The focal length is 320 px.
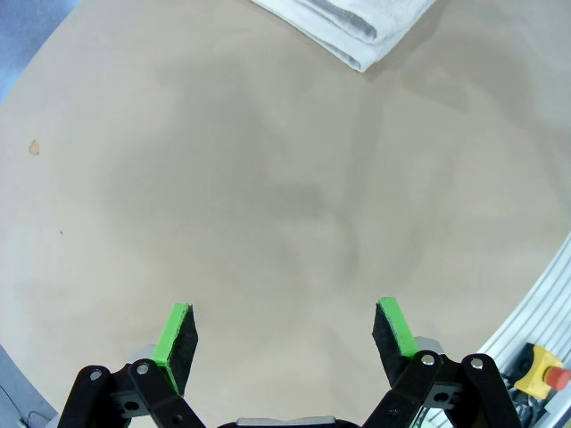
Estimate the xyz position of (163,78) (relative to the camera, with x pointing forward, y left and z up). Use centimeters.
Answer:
(27.1, 11.4, 13.4)

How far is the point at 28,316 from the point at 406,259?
428 millimetres

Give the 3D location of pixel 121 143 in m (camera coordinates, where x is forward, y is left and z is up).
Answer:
(0.276, 0.155, 0.073)

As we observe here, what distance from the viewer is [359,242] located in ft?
0.913

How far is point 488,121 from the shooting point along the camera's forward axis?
26.7 centimetres

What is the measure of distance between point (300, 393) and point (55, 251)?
0.969 feet

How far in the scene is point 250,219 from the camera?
0.279 m

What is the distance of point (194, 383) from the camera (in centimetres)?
29.2

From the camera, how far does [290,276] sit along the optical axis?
282 millimetres

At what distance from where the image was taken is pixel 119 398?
0.278ft

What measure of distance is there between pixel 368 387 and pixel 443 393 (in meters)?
0.230

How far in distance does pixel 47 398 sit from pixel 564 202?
0.689m

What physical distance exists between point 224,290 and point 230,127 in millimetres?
145

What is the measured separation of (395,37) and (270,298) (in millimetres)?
272

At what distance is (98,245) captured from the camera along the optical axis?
28.4 cm

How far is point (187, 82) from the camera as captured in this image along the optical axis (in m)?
0.271

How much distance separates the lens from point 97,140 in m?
0.276

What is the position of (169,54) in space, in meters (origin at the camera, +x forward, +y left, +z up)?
(0.269, 0.109, 0.158)
